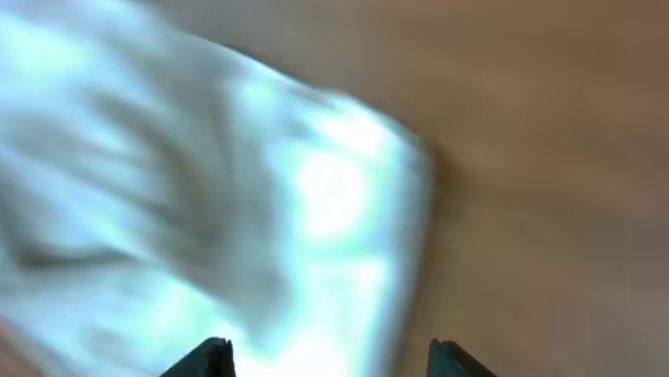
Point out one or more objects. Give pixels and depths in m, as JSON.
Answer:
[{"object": "blurred white cloth", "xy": [178, 204], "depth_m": 0.209}]

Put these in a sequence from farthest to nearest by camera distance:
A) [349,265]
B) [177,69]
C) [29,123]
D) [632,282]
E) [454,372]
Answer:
[29,123]
[177,69]
[349,265]
[632,282]
[454,372]

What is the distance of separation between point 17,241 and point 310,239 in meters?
0.186

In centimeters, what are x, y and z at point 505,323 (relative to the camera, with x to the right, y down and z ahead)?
(6.4, 5.0, 15.8)

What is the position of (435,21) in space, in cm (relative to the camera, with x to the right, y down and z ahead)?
(4.0, -6.6, 17.2)

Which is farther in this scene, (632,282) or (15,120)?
(15,120)

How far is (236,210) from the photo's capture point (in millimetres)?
198

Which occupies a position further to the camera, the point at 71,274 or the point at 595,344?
the point at 71,274

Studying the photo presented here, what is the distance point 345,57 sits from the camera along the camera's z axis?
0.602 feet

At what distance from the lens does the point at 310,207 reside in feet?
0.609

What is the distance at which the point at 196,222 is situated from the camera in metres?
0.205

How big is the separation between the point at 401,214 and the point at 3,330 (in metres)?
0.247

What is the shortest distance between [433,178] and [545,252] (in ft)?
0.159

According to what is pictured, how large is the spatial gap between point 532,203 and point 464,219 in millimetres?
25

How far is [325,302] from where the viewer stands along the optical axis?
0.181 metres

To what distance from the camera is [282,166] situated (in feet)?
0.627

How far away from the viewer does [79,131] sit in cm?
23.3

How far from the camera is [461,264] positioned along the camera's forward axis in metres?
0.164
